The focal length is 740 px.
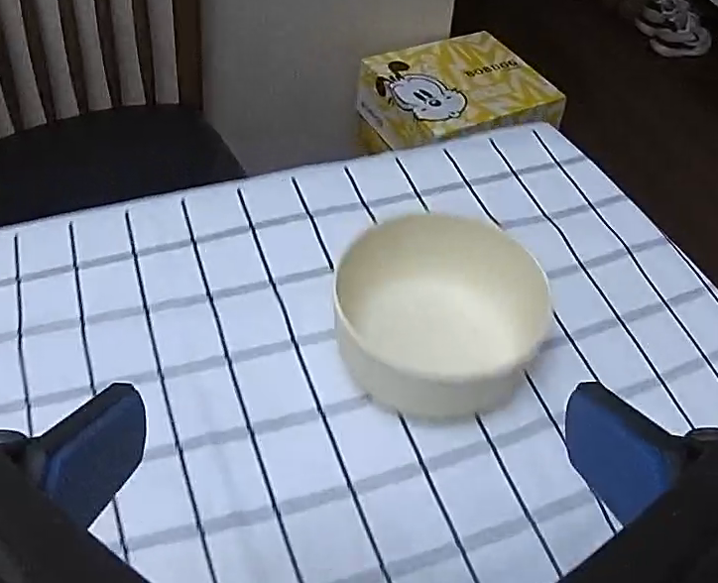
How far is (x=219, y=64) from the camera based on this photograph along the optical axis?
1.14m

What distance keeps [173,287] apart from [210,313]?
0.105ft

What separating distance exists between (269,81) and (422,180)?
30.25 inches

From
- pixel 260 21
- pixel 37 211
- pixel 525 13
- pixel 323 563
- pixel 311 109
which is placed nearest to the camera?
pixel 323 563

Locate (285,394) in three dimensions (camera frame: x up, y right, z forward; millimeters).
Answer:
(-55, -39, 392)

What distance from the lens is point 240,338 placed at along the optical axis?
415 millimetres

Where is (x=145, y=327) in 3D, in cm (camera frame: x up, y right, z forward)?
(-2.2, -12.2, 41.4)

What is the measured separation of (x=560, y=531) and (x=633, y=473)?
0.26m

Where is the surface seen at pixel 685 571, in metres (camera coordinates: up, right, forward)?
(-0.030, 0.033, 0.068)

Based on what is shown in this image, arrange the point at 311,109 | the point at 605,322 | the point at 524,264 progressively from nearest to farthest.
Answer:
the point at 524,264
the point at 605,322
the point at 311,109

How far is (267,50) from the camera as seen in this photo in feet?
3.80

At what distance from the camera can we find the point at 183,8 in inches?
38.60

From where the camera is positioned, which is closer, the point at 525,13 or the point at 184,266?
the point at 184,266

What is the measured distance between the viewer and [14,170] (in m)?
0.96

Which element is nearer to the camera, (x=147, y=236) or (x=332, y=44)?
(x=147, y=236)

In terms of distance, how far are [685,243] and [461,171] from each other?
124.5 centimetres

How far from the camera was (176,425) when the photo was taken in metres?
0.37

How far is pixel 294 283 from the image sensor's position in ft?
1.46

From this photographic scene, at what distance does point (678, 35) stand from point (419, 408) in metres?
2.12

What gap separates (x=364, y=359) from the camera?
35.6 cm

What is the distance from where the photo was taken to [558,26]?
2181 millimetres

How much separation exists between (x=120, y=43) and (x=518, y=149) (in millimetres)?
723

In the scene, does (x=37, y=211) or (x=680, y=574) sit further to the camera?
(x=37, y=211)
